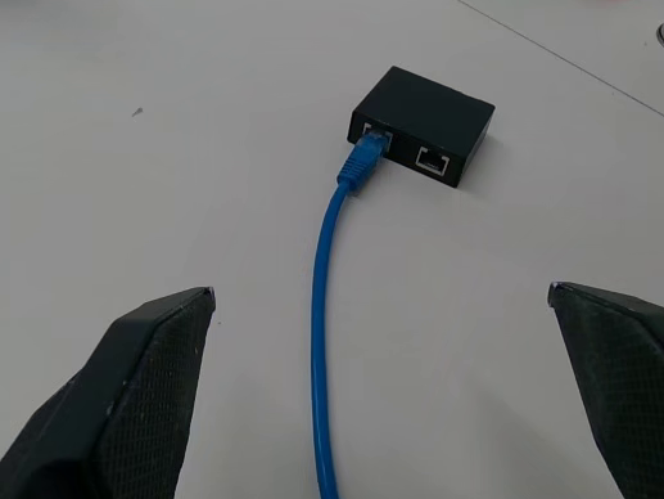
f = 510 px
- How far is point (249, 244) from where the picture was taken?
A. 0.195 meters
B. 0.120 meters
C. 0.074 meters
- A
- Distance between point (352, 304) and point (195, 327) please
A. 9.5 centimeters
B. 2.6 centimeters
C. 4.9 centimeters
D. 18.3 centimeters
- A
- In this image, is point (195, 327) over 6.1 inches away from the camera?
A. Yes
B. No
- B
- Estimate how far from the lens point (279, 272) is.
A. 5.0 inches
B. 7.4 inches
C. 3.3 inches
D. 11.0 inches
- B
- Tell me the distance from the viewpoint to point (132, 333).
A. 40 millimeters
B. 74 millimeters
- B
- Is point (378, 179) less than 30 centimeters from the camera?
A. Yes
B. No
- A
